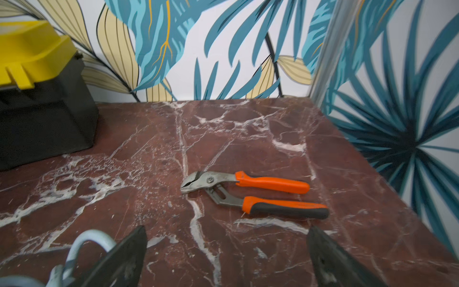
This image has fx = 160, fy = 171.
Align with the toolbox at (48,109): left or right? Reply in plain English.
To reach the toolbox at (48,109), the hand has to go left.
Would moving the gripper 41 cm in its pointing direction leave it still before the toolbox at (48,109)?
no
